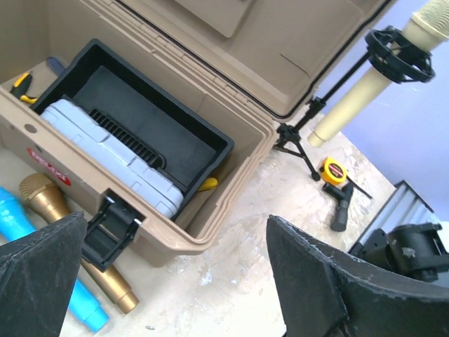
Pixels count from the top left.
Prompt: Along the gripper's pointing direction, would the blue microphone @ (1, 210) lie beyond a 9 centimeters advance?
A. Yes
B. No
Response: A. Yes

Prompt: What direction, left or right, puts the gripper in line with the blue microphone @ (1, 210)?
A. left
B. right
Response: A. left

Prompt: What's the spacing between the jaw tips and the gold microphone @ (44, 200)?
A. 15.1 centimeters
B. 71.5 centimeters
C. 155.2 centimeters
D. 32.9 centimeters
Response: D. 32.9 centimeters

